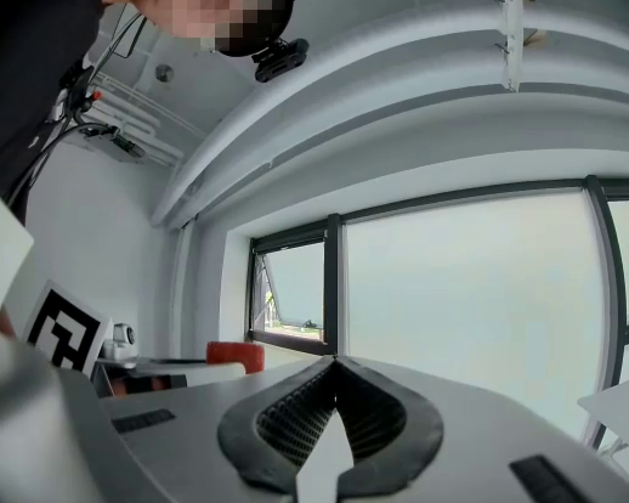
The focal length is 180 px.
> I need to know which is nearer the camera, the surface at x=438, y=126 or the meat at pixel x=234, y=355.
the meat at pixel x=234, y=355
> I need to know which is nearer the camera, the surface at x=214, y=169 or the surface at x=438, y=231.
the surface at x=438, y=231
> I need to know which is nearer the camera, the surface at x=273, y=326 or the surface at x=364, y=146.
the surface at x=364, y=146
> I need to know which is nearer the camera, the surface at x=400, y=227 or the surface at x=285, y=256.
the surface at x=400, y=227
> What's the spatial distance between the surface at x=364, y=146 and the meat at pixel x=234, y=355? No need to be exact.
40 inches
